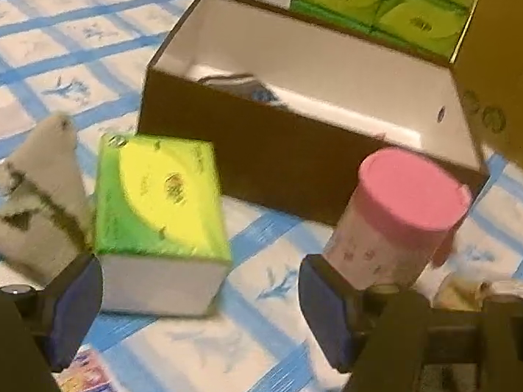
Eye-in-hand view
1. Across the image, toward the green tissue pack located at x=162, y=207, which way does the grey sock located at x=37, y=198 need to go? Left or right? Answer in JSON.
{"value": "right"}
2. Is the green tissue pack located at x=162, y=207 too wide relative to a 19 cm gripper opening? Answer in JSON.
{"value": false}
